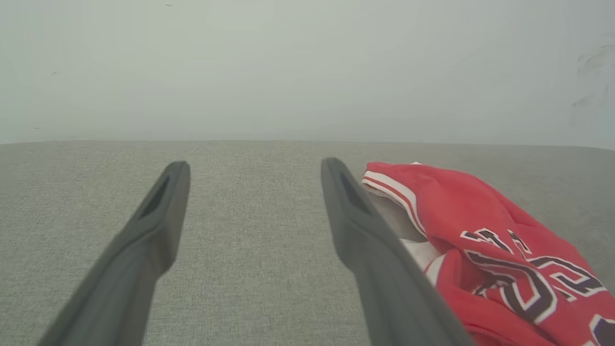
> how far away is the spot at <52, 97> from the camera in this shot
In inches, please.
roughly 21.2 inches
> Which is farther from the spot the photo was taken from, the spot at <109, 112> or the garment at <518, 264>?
the spot at <109, 112>
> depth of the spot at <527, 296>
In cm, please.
roughly 19.2 centimeters
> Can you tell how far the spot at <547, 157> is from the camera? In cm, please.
roughly 52.6 centimeters
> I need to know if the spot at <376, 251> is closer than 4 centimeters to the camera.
no
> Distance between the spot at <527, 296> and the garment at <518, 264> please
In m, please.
roughly 0.020 meters
